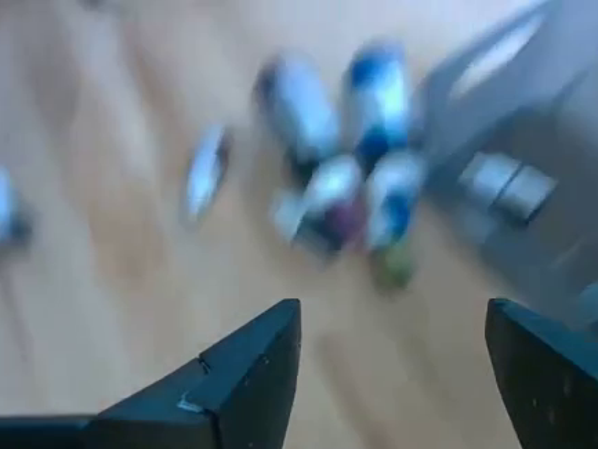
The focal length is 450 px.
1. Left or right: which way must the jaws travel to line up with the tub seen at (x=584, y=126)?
right
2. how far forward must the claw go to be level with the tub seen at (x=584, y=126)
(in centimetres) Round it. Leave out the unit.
21
